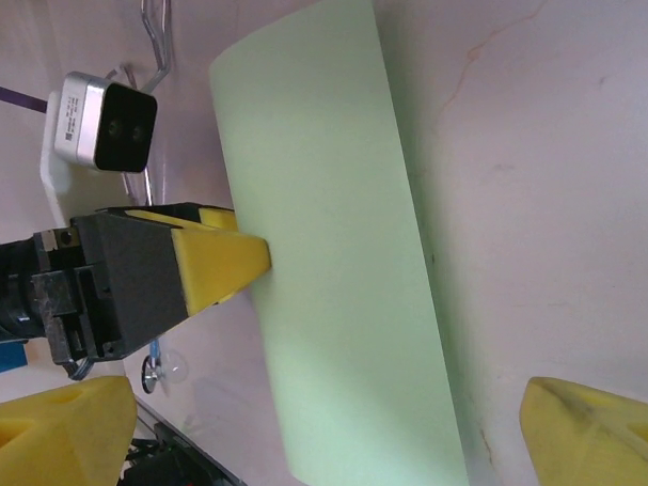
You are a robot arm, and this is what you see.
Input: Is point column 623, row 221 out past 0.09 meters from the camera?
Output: yes
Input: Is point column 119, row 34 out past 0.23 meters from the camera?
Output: yes
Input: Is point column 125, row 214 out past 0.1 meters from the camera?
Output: yes
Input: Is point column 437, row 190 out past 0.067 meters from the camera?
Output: yes
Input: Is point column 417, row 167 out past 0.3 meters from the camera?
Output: no
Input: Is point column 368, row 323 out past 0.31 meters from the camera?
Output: no
